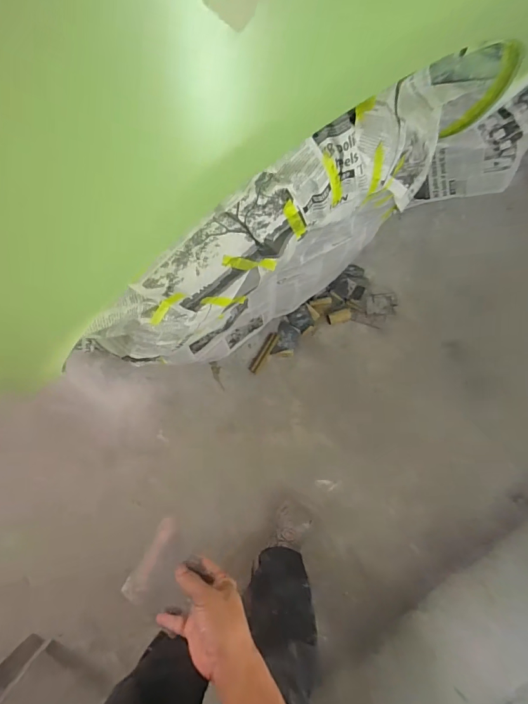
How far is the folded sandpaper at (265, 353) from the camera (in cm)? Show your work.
Opposite edges: (277, 332), (250, 373)
Physical span ≈ 15.0 cm
Apparent span = sqrt((277 - 250)^2 + (373 - 332)^2) = 49 px
Focal length ≈ 390 px
Distance = focal length * physical span / apparent span = 390 * 15.0 / 49 = 119.4 cm
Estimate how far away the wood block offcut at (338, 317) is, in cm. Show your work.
Opposite edges: (327, 320), (351, 313)
Physical span ≈ 7.7 cm
Apparent span = sqrt((351 - 327)^2 + (320 - 313)^2) = 25 px
Distance = focal length * physical span / apparent span = 390 * 7.7 / 25 = 120.1 cm
